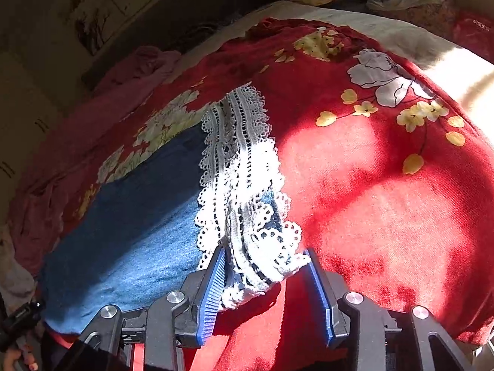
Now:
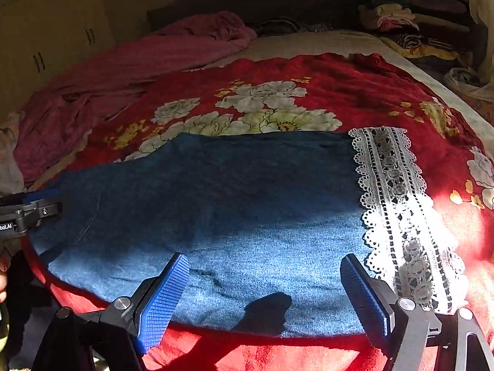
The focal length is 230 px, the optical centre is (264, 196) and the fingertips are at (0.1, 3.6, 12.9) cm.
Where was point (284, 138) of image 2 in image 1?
[162, 152]
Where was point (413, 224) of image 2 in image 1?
[232, 184]
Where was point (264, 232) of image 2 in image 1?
[137, 244]
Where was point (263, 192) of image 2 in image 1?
[141, 210]
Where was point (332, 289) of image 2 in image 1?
[171, 278]
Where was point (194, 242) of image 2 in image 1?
[108, 270]
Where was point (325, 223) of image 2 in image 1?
[172, 218]
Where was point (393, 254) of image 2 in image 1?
[217, 227]
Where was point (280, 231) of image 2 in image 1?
[145, 238]
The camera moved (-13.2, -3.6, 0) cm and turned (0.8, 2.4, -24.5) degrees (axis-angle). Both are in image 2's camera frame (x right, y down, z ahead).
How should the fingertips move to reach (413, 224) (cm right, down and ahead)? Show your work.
In image 1: (232, 184)
Lens distortion: too large to triangulate
Estimated depth ≈ 14.6 cm
Right of the camera ≈ 11.2 cm
Down from the camera ≈ 2.1 cm
From the fingertips = (right, down, depth) - fingertips = (11.2, 2.1, 14.6) - (0.1, 3.6, 12.9) = (11.1, -1.5, 1.7) cm
Would the fingertips close on that exact spot? no
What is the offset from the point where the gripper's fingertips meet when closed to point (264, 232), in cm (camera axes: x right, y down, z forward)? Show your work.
In image 1: (137, 244)
Lens distortion: too large to triangulate
Estimated depth ≈ 18.3 cm
Right of the camera = (x - centre x) × depth / focal length = (264 - 264) × 18.3 / 230 = 0.0 cm
Down from the camera = (y - centre y) × depth / focal length = (232 - 196) × 18.3 / 230 = 2.9 cm
From the fingertips = (right, down, depth) - fingertips = (0.0, 2.9, 18.3) - (0.1, 3.6, 12.9) = (-0.1, -0.7, 5.4) cm
Would the fingertips close on that exact spot? no
